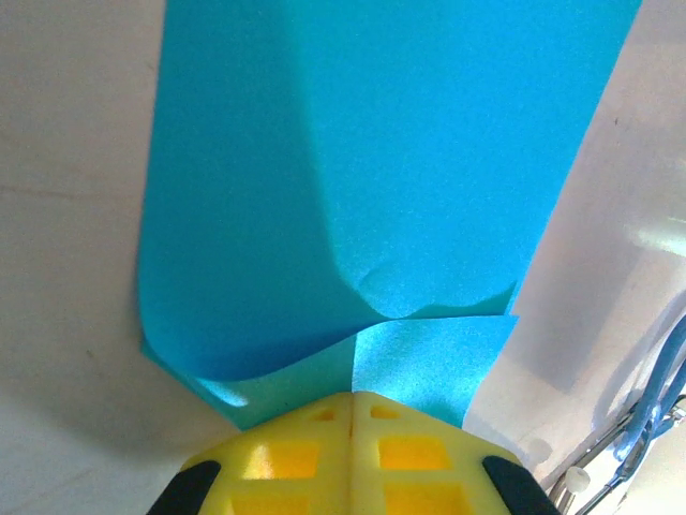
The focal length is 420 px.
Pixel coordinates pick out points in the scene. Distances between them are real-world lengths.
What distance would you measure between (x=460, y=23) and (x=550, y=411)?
0.179 meters

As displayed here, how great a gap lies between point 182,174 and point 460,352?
0.282 feet

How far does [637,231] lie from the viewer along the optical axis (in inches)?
6.56

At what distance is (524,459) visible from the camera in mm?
197

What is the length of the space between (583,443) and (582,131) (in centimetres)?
23.3

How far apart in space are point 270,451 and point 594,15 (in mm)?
110

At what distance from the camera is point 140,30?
0.146 feet

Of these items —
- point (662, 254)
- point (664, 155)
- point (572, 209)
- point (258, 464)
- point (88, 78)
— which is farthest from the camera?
point (662, 254)

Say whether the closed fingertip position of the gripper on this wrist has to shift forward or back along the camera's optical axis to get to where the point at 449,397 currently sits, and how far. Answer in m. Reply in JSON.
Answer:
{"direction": "forward", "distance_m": 0.026}

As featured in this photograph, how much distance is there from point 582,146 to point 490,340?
5.8 centimetres

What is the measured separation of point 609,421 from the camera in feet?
0.925

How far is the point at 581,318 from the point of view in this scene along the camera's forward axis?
166 mm

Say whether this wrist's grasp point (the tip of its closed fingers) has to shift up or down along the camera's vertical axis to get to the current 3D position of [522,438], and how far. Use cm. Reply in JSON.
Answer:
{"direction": "down", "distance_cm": 4.4}

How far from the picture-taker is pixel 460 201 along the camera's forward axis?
88 mm

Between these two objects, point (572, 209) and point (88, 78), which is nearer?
point (88, 78)

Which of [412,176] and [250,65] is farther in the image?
[412,176]

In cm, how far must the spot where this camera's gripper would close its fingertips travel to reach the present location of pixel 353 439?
2.5

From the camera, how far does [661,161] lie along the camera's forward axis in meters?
0.153

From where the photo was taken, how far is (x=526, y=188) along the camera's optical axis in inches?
3.99

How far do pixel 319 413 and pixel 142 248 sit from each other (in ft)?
0.150

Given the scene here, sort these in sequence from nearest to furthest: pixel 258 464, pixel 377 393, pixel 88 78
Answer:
pixel 88 78 < pixel 258 464 < pixel 377 393

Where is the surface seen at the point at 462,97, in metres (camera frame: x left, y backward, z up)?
(-0.022, -0.077, 0.029)

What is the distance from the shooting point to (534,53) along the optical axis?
0.084 m

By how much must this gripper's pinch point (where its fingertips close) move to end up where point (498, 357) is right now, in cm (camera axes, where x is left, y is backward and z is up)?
(-4.7, -3.9, 0.3)

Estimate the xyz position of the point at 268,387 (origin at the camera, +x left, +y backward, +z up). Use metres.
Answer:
(0.014, -0.077, -0.024)

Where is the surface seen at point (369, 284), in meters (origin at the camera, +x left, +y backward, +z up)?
(-0.005, -0.082, -0.005)

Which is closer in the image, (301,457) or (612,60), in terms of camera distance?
(301,457)
